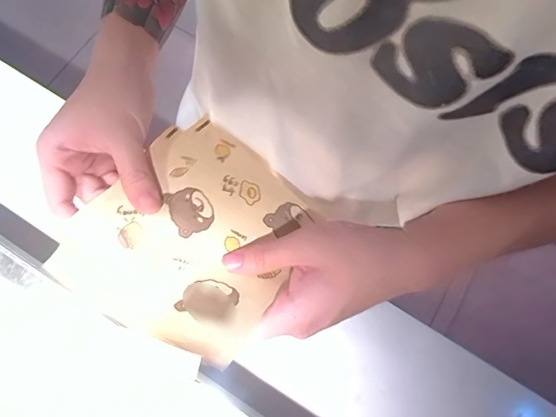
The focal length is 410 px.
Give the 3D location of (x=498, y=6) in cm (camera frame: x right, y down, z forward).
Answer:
(8.8, -8.1, 17.3)

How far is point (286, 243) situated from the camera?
0.857 feet

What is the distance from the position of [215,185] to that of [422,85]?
0.484 feet

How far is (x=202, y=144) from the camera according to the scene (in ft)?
1.00

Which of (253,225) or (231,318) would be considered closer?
(231,318)

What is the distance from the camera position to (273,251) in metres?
0.26

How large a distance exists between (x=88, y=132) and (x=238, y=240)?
0.405 feet

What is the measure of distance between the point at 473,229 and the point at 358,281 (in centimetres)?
8.0

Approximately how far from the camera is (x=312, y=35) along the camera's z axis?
0.757ft

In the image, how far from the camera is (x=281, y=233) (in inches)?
11.67

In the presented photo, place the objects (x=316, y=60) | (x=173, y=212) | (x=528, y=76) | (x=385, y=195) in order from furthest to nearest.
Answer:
(x=385, y=195), (x=173, y=212), (x=316, y=60), (x=528, y=76)

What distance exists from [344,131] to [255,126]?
0.243 ft

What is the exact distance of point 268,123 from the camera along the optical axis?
12.28 inches

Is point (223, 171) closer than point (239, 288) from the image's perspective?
No

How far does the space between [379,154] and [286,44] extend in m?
0.10

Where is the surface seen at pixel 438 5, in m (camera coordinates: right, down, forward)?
(0.070, -0.089, 0.187)

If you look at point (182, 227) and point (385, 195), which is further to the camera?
point (385, 195)

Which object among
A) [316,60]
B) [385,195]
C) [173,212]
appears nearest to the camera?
[316,60]

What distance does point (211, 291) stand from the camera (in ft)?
0.86

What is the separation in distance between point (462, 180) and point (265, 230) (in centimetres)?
13.4

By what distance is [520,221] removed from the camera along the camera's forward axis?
0.850ft

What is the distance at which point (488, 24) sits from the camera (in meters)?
0.18

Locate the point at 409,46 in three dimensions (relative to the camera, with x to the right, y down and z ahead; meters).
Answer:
(0.065, -0.082, 0.211)
